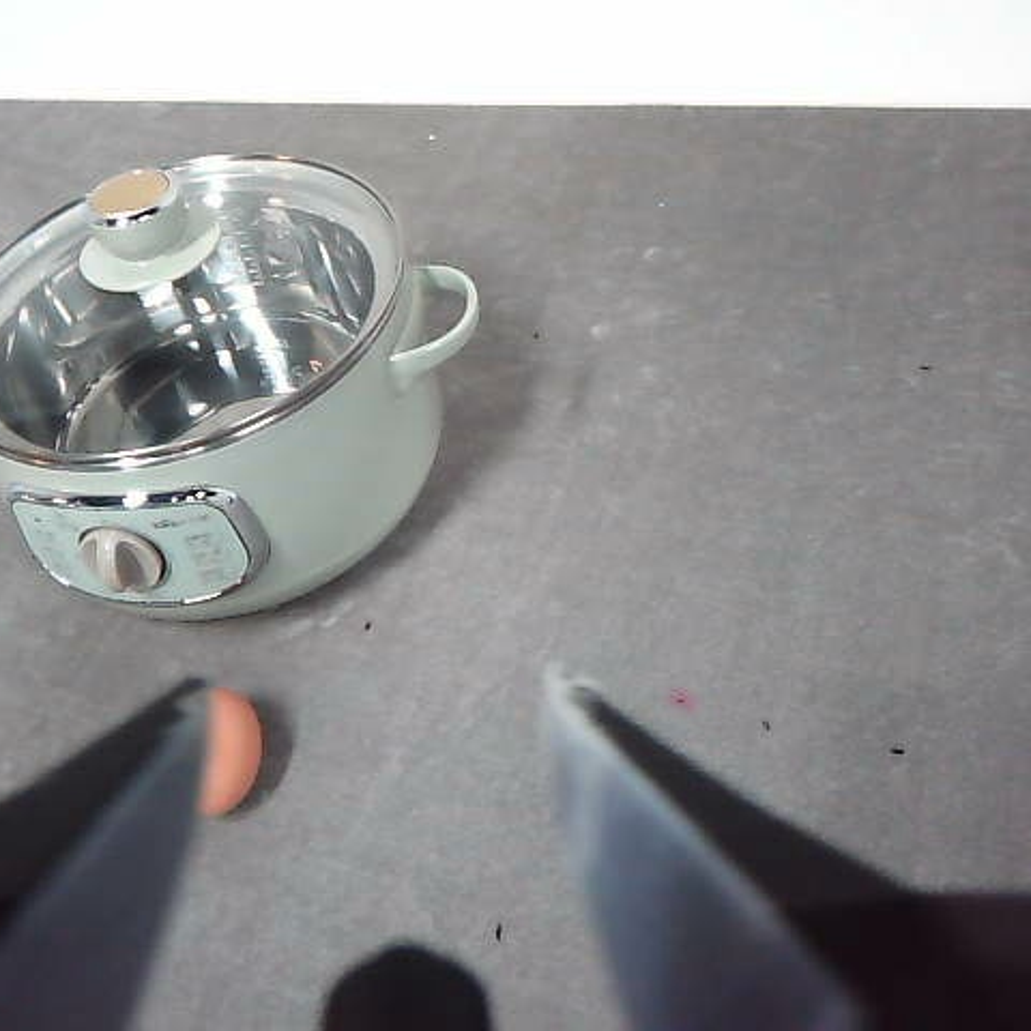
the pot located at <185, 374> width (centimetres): 22
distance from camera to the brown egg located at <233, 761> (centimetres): 43
